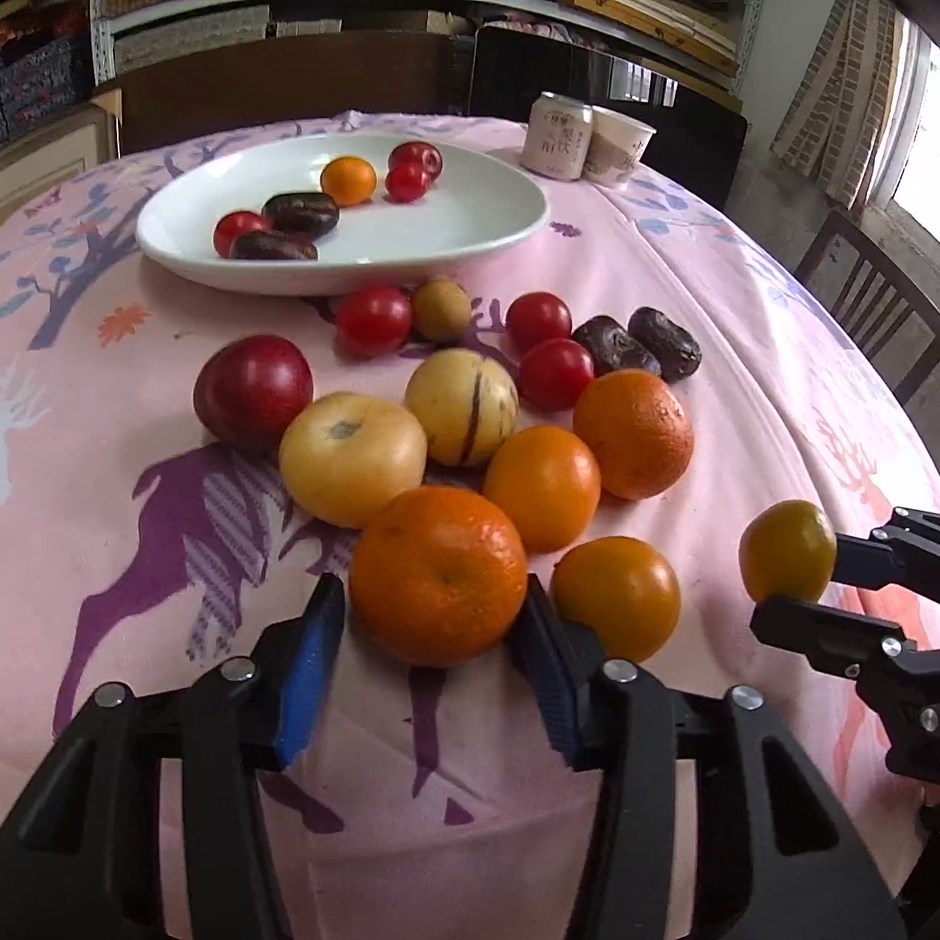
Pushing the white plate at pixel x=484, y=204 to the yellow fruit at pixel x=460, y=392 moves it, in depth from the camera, closer
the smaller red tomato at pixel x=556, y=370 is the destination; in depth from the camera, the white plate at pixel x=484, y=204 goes closer
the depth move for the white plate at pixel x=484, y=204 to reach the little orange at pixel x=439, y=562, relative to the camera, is closer
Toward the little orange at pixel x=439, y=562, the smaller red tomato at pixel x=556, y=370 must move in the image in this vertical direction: down.
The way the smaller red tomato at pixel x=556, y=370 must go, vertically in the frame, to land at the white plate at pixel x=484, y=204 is up.
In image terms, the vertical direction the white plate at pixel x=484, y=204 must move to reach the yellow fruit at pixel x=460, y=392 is down.
